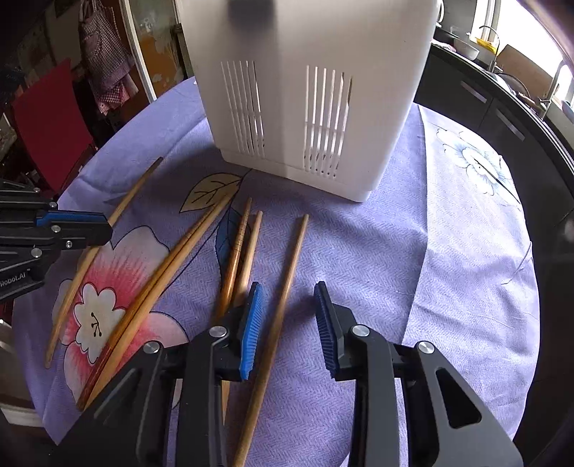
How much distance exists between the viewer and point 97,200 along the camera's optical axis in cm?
17.6

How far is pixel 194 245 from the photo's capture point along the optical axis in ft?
0.48

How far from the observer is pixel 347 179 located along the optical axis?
0.14 m

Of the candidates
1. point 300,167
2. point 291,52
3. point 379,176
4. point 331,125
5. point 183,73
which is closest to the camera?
point 291,52

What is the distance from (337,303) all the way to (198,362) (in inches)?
3.47

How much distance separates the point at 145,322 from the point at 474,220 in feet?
0.93

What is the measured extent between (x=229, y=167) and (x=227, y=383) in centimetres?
16.5

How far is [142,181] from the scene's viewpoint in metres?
0.18

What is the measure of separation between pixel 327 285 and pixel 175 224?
4.73 inches

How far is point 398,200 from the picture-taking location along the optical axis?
0.16 metres

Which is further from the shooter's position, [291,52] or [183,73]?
[183,73]

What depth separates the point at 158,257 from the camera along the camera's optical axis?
0.470ft

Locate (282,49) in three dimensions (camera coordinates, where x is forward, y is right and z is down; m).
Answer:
(0.080, -0.001, -0.092)

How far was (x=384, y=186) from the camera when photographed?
0.554 ft

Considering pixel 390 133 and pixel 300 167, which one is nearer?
pixel 390 133

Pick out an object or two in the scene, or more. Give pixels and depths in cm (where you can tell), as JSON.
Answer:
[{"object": "dark counter", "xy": [502, 108]}, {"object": "single chopstick", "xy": [287, 284], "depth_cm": 13.1}, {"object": "red chair", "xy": [50, 122]}]

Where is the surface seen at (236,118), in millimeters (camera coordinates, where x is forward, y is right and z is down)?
(135, -34, -82)

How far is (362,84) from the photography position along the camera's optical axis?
0.269 feet
